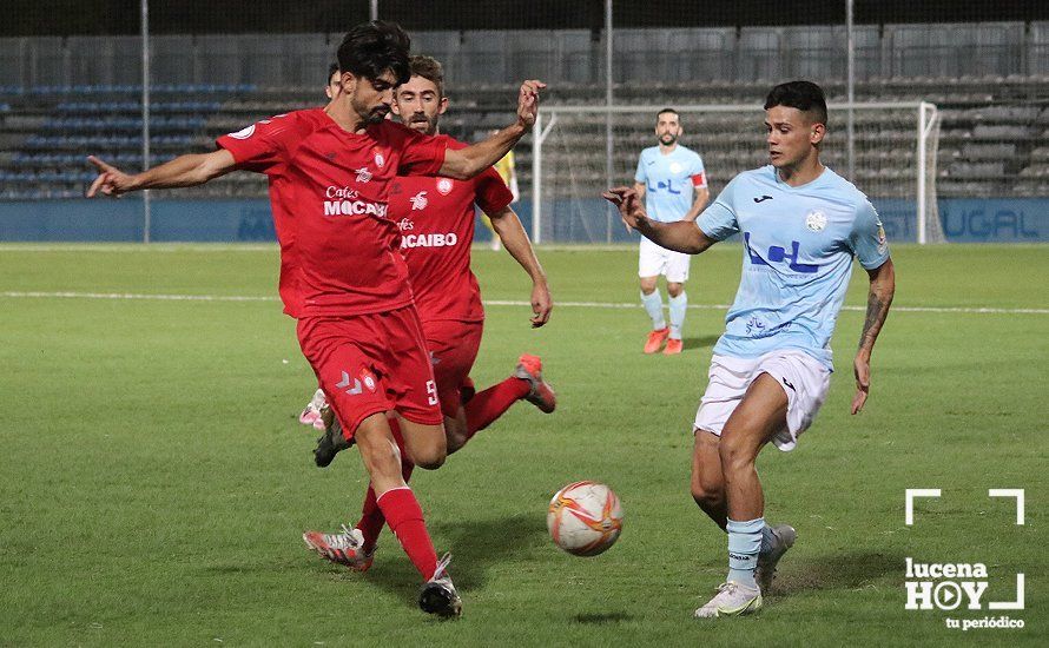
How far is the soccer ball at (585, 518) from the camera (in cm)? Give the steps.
Opposite edges: (546, 518), (624, 518)
Physical span ≈ 27.0 cm
Span in pixels = 624 - 546 = 78 px
Focal length ≈ 2910 px
Distance from the camera = focal length * physical span / span in pixels = 2910 * 27.0 / 78 = 1007.3 cm
